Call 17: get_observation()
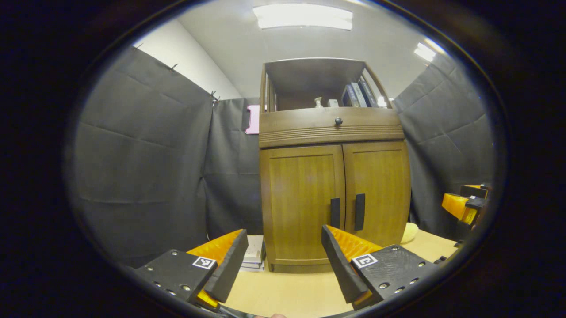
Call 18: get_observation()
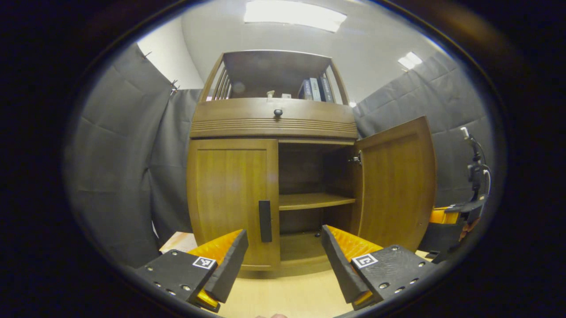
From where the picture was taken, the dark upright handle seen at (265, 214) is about 360 millimeters away.
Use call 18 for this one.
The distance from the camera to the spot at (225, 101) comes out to 431 millimeters.
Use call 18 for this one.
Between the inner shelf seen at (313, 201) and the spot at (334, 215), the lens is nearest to the inner shelf seen at (313, 201).
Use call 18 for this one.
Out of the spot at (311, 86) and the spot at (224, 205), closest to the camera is the spot at (224, 205).
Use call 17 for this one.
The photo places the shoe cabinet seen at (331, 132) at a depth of 478 millimeters.
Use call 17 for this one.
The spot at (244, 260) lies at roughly 458 millimeters from the camera.
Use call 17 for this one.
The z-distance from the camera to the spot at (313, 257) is 433 millimeters.
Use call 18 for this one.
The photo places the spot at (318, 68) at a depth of 672 millimeters.
